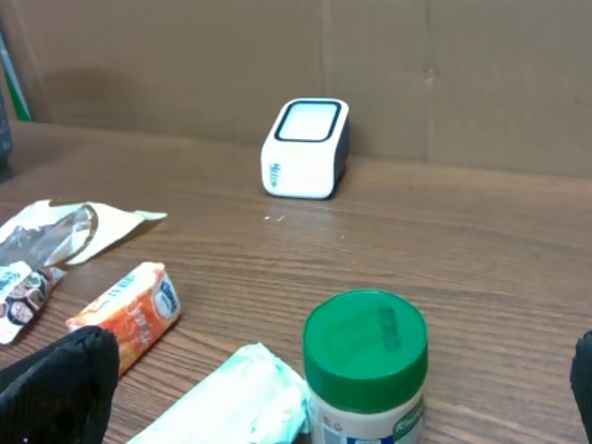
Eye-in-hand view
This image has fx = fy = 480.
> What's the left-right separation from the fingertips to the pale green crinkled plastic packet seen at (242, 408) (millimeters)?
60 mm left
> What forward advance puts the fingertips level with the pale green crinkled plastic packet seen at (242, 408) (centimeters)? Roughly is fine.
around 12 cm
